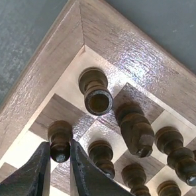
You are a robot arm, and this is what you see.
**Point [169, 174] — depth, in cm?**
18.5 cm

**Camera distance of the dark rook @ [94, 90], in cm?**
12.1 cm

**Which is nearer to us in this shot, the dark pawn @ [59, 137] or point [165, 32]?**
the dark pawn @ [59, 137]

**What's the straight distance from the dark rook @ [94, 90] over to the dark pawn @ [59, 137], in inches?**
1.6 in

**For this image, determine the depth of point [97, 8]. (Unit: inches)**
5.3 in

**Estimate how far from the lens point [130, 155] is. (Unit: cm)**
17.5 cm

